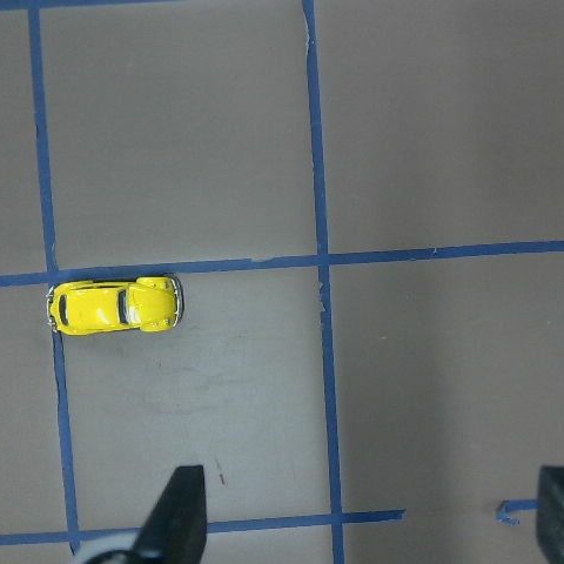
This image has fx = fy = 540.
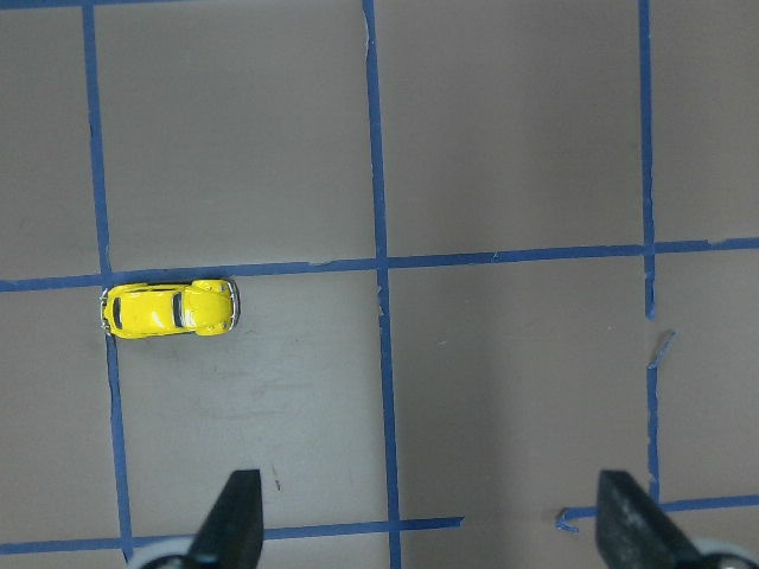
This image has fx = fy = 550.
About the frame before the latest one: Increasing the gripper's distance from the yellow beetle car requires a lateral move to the right.
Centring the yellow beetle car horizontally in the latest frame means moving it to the right.
